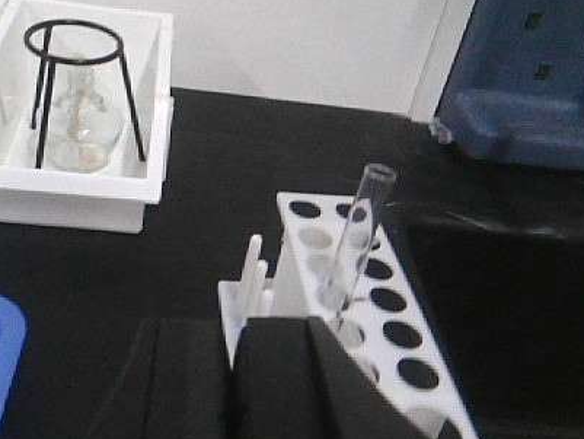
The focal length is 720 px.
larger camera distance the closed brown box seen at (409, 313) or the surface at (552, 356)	Can't see any closed brown box.
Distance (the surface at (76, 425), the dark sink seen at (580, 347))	481 mm.
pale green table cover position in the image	Not in this picture.
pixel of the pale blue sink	Can't see any pale blue sink.
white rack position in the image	(405, 333)
